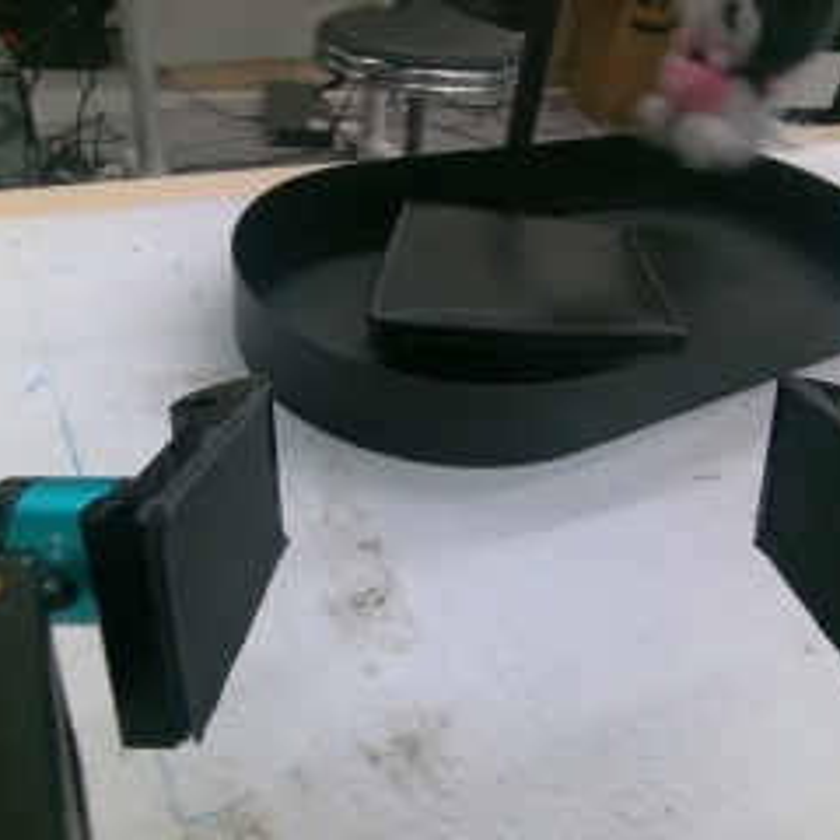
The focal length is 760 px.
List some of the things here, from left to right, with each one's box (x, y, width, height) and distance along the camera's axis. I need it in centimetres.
1. black office chair: [315, 0, 210, 158]; 103.1 cm
2. black leather wallet: [368, 203, 318, 147]; 25.7 cm

